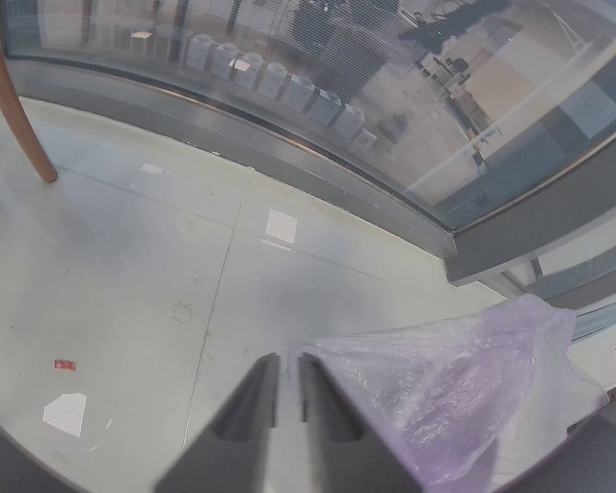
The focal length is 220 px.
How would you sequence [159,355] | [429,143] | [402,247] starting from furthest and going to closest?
[402,247] → [429,143] → [159,355]

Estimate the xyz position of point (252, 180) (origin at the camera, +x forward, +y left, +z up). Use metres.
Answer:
(0.409, 0.104, 0.127)

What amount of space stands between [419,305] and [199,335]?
0.527 metres

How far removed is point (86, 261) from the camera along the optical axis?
205 millimetres

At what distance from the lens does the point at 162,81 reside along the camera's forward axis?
1.038 ft

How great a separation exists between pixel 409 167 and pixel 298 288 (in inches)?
15.12

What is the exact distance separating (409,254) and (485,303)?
52.8cm

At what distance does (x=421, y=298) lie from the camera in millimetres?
569

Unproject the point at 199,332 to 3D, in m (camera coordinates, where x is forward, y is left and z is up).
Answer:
(0.264, 0.142, -0.115)

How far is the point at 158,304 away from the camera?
24.6 centimetres

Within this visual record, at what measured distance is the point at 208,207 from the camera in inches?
13.33

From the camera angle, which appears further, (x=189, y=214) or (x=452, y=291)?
(x=452, y=291)

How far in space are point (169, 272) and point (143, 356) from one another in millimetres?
115

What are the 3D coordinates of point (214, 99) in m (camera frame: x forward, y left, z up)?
(0.367, 0.179, 0.294)

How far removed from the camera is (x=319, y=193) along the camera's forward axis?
0.468 m

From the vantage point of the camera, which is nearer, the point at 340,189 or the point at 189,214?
the point at 189,214

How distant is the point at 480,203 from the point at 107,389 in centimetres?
87.6

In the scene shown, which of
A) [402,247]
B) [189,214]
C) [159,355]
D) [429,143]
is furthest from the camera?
[402,247]

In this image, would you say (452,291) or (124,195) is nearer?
(124,195)

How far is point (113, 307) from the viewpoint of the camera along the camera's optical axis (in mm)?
211

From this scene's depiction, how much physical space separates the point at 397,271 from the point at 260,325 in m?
0.387

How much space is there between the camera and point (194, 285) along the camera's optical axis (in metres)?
0.283

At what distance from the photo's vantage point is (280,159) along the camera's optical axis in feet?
1.317
